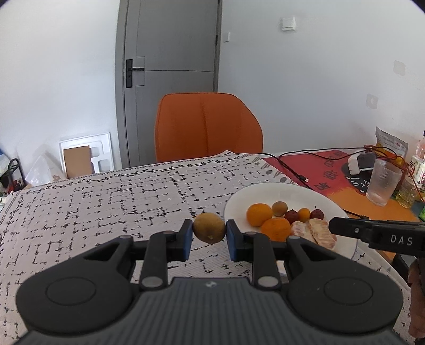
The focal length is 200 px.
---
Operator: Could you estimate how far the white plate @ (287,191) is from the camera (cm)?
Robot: 33.8
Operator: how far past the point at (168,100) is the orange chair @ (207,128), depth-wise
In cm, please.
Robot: 11.9
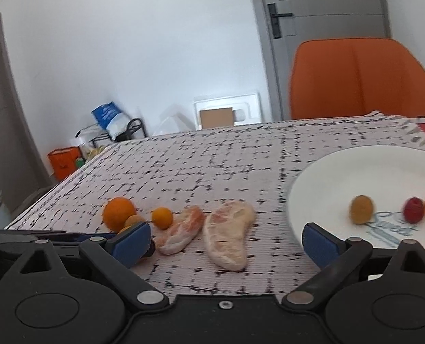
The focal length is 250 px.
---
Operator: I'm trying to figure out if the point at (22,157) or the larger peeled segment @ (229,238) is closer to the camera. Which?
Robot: larger peeled segment @ (229,238)
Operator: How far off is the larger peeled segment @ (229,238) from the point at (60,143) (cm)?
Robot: 270.5
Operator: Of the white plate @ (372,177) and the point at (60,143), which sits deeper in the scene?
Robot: point at (60,143)
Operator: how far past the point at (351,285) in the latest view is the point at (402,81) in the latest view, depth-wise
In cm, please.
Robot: 51.1
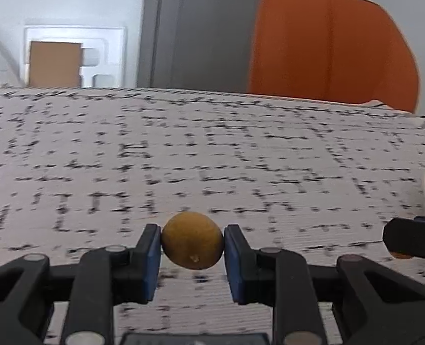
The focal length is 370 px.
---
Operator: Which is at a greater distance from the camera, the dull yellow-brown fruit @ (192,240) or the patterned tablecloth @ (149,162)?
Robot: patterned tablecloth
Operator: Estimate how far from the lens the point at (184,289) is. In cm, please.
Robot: 21.8
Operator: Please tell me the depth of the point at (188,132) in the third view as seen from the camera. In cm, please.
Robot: 38.1
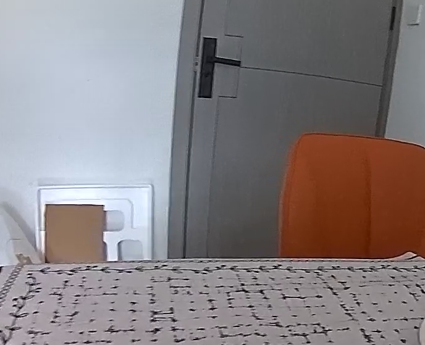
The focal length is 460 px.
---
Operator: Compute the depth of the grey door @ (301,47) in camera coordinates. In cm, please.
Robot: 177.8
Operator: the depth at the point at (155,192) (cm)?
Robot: 182.7
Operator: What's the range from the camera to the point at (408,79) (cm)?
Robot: 171.4
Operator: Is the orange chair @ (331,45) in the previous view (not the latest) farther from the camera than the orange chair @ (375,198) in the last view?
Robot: no
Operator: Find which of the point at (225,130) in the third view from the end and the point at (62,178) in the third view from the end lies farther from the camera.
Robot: point at (62,178) in the third view from the end
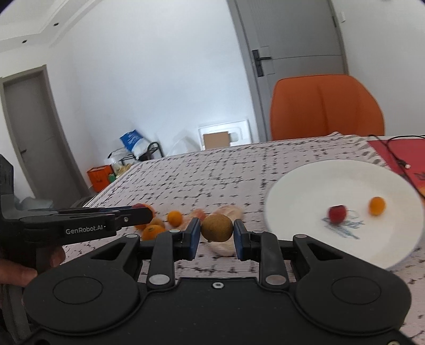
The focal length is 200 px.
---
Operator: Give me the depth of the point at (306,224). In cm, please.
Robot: 22.0
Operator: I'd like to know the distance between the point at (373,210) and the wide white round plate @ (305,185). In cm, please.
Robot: 10.6
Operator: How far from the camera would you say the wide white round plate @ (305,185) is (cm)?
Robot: 26.4
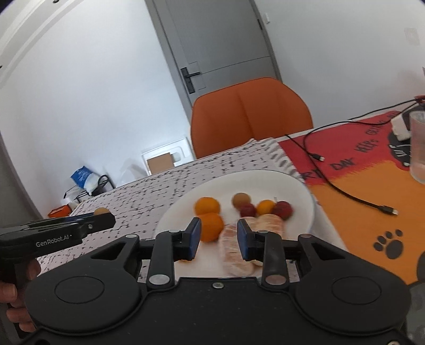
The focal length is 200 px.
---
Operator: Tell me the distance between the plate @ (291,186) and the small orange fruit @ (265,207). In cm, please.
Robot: 4.5
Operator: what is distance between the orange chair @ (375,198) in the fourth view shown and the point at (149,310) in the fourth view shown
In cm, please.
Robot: 63.2
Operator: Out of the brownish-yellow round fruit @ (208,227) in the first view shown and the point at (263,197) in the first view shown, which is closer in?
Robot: brownish-yellow round fruit @ (208,227) in the first view shown
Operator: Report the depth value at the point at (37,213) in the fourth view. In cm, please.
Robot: 173.9
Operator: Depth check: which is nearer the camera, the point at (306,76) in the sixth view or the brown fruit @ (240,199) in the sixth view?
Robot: brown fruit @ (240,199) in the sixth view
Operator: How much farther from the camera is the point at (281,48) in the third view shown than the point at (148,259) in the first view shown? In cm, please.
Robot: 59.6
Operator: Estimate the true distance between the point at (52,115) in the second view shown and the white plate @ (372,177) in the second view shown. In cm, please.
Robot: 275.4
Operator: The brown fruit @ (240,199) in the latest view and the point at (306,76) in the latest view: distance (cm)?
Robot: 117.9
